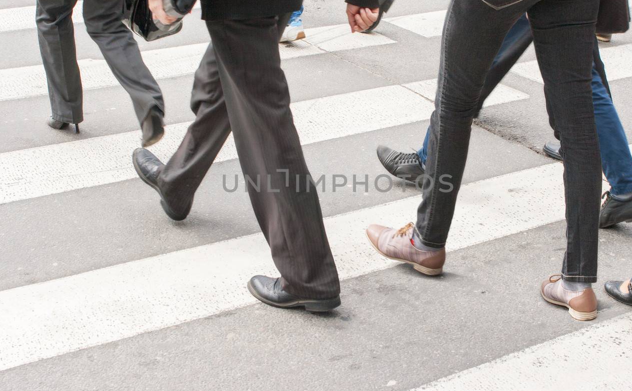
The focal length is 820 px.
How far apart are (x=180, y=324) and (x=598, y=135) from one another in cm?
185

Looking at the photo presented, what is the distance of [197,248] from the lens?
3.63m

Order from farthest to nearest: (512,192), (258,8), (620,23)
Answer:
(512,192)
(620,23)
(258,8)

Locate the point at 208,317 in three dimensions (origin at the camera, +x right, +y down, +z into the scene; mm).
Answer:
(-405, 461, 3110)

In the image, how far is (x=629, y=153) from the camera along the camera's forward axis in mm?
3717

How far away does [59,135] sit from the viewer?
481 centimetres

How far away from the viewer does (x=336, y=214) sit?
13.1 feet

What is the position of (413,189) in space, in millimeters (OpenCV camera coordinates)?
(511, -31, 4262)

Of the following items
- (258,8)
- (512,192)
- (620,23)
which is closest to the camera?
(258,8)

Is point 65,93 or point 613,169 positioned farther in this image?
point 65,93

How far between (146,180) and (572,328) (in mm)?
2045

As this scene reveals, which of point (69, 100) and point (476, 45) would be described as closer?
point (476, 45)

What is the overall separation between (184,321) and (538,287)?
4.71 ft

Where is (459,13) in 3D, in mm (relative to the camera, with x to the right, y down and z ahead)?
(505, -642, 2860)

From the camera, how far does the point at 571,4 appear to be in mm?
2780

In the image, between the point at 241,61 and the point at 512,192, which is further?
the point at 512,192

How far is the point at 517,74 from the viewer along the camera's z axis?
5966 mm

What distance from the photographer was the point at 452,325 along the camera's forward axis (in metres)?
3.09

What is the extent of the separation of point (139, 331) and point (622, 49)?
5.06 meters

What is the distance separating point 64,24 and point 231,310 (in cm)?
220

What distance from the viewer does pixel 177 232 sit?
3.78 metres

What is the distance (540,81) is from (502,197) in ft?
6.47

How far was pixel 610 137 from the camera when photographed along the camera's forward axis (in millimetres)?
3673
